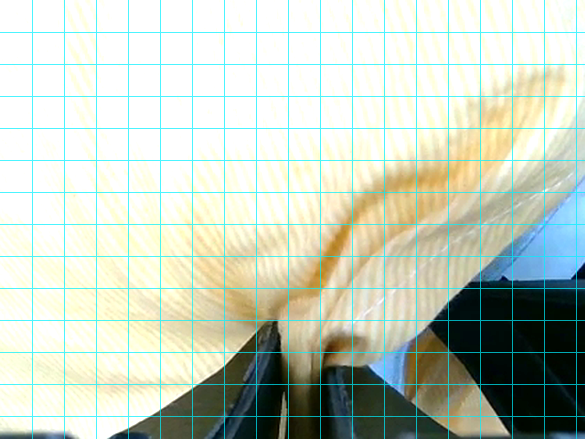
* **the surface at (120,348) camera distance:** 6.5 inches.
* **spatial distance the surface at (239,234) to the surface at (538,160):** 2.7 inches.
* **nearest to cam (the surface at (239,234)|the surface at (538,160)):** The surface at (538,160).
